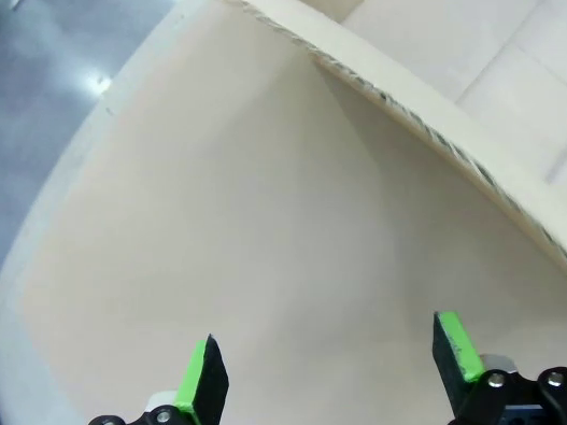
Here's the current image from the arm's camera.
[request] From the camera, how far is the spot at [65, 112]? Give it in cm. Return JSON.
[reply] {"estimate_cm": 169}
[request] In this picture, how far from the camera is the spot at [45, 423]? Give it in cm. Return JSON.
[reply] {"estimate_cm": 152}
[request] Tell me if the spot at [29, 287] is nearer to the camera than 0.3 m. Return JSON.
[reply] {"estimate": false}
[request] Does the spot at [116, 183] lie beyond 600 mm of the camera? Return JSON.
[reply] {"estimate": false}
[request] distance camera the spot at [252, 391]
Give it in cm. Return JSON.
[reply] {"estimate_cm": 33}
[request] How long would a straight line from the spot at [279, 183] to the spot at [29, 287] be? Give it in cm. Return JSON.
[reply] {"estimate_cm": 37}
